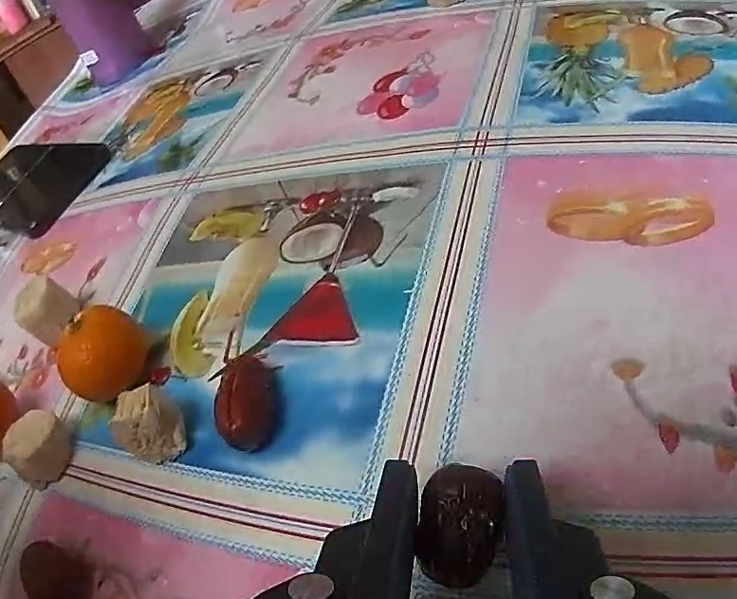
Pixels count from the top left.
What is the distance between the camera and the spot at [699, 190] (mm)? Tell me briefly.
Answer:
Estimated at 168 millimeters.
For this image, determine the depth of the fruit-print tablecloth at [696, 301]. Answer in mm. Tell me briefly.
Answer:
About 144 millimeters from the camera.
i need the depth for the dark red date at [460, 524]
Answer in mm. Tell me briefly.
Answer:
Roughly 110 millimeters.
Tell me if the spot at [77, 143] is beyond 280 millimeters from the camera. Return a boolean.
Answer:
True
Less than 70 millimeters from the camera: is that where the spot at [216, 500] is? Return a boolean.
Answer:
False
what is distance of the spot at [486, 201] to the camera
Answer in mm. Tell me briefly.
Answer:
Around 197 millimeters.
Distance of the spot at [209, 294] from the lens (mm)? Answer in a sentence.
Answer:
The camera is 217 millimeters from the spot at [209, 294].
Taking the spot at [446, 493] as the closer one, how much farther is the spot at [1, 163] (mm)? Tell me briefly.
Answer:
Roughly 296 millimeters farther from the camera.
